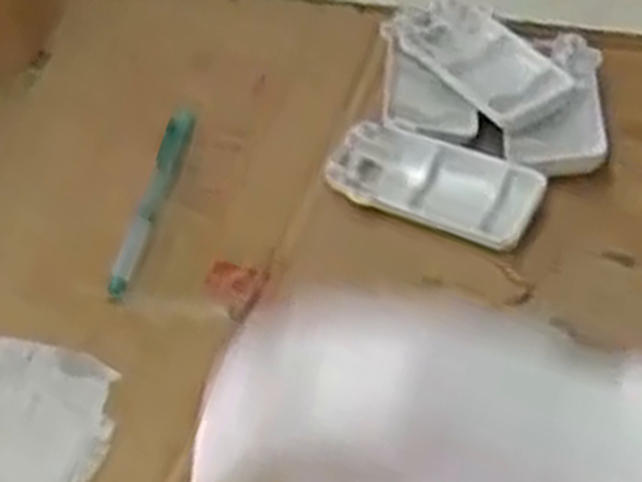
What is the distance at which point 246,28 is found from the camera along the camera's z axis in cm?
68.9

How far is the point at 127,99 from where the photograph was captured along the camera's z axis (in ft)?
2.17

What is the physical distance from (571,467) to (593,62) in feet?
1.00

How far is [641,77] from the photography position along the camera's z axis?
0.64m

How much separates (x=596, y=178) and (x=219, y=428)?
10.42 inches

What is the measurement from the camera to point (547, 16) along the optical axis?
67.4cm

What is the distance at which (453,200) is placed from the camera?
1.933 ft

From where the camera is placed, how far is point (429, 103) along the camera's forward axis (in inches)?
24.82

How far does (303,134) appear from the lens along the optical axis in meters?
0.63

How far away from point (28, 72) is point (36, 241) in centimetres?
13.4

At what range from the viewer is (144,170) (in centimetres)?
62.4

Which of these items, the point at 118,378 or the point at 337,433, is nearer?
the point at 337,433

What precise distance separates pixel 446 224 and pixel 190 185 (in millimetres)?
123

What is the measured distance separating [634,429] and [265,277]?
227mm

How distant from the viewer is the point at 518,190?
0.58 metres

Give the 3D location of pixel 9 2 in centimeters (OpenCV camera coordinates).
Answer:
(-16.5, -12.6, 67.5)

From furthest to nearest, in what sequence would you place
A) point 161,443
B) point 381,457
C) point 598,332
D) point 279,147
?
point 279,147 > point 598,332 > point 161,443 > point 381,457

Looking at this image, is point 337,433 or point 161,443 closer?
point 337,433

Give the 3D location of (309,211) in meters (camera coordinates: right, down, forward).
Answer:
(-0.005, -0.014, 0.596)

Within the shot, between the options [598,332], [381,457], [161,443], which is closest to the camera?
[381,457]

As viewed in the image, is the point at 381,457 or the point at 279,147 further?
the point at 279,147

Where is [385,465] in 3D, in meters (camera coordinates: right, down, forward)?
(0.019, 0.066, 0.392)

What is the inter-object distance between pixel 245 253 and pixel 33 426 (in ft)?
0.41
